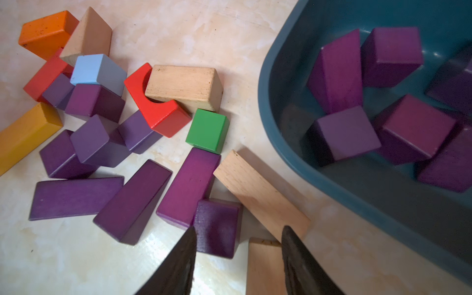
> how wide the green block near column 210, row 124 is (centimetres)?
3.2 cm.
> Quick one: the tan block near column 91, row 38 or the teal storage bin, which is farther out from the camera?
The tan block.
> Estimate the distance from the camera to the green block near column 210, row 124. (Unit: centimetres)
14.2 cm.
